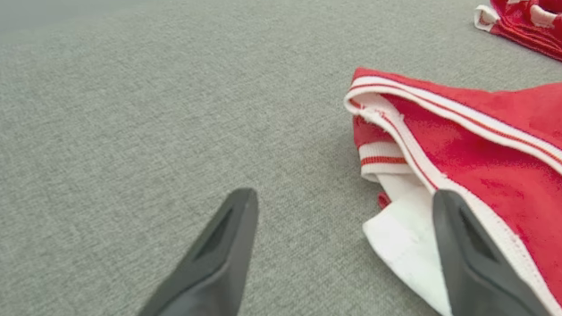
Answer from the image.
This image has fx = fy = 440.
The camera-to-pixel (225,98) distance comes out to 23.1 cm.
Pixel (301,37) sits 29.6 cm from the camera.
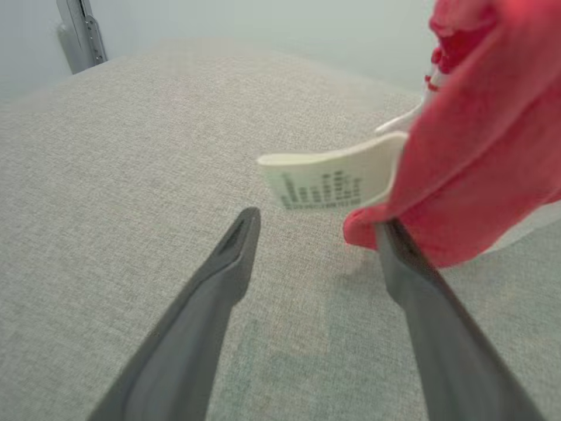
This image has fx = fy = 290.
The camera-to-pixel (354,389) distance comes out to 13.7 cm.
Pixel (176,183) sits 20.5 cm from the camera.
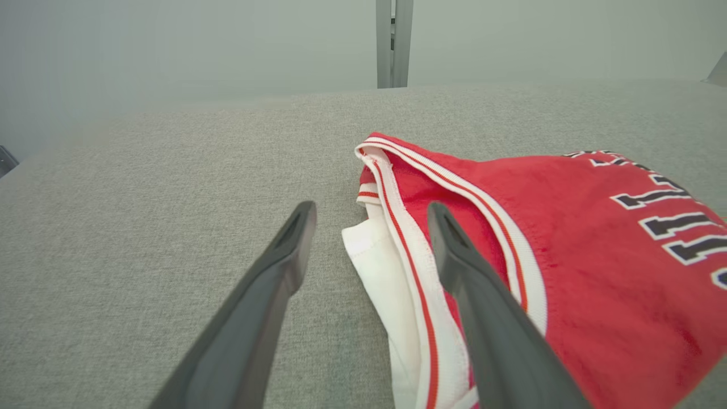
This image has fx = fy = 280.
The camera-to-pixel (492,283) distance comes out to 7.1 cm.
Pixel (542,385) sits 5.1 cm from the camera.
